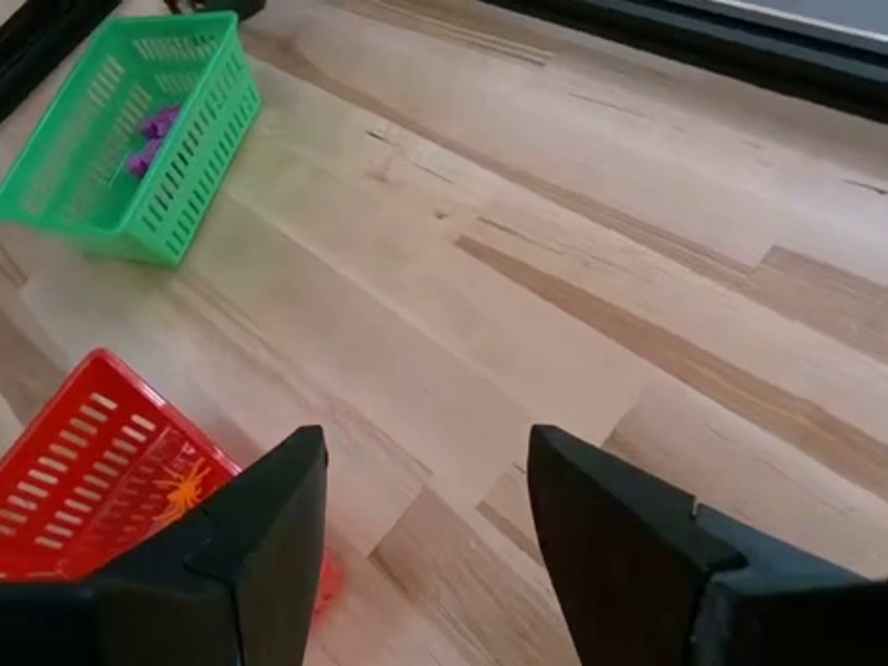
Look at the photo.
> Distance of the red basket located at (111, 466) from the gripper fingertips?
Around 23.8 centimetres, I'd say.
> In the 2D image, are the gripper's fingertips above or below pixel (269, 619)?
In the 2D image, the gripper's fingertips are above pixel (269, 619).
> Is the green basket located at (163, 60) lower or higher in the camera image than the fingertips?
In the camera image, the green basket located at (163, 60) appears higher than the fingertips.
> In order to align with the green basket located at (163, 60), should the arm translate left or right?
Left, no doubt.
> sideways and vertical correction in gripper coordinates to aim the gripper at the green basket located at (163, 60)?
Move the gripper 14.9 centimetres left and 8.7 centimetres up.
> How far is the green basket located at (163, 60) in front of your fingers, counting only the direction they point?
33.9 centimetres ahead.
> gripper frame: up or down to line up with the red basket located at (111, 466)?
In the end effector's frame, pointing straight at the red basket located at (111, 466) requires the gripper to move down.
